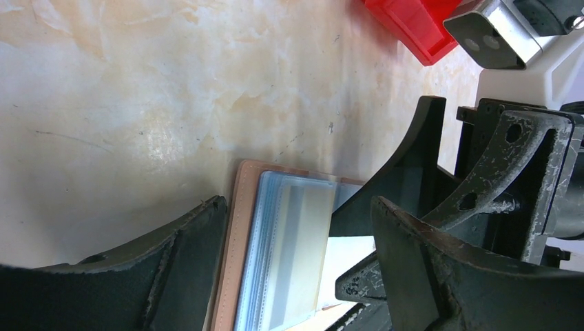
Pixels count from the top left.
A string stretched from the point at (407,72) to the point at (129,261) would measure 31.2 cm.
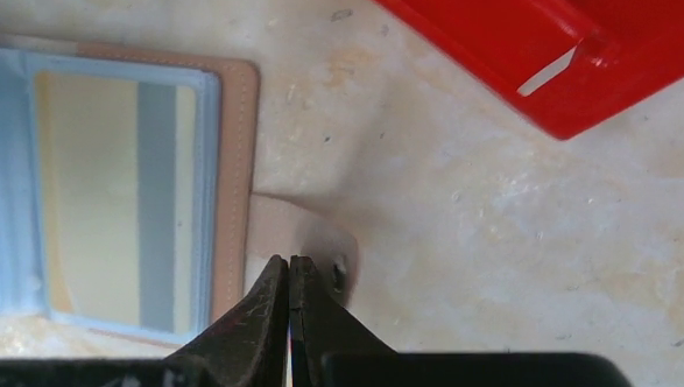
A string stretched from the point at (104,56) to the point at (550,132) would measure 13.3 cm.
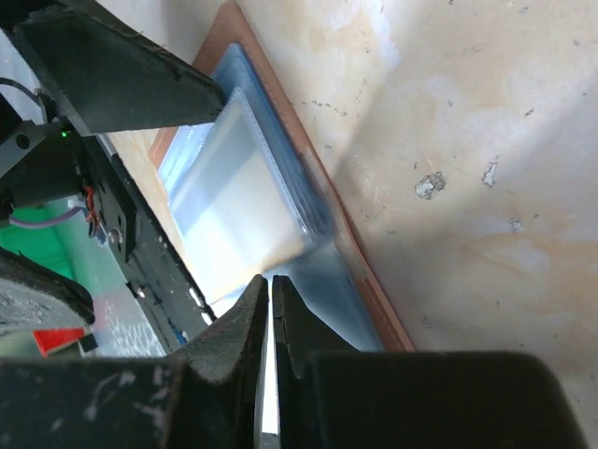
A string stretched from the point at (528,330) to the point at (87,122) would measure 17.3 cm.
